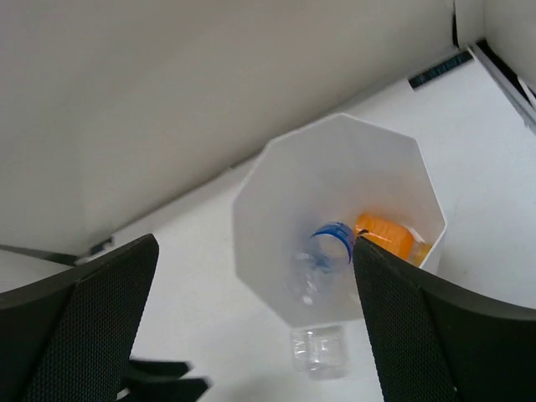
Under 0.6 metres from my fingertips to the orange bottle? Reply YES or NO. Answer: YES
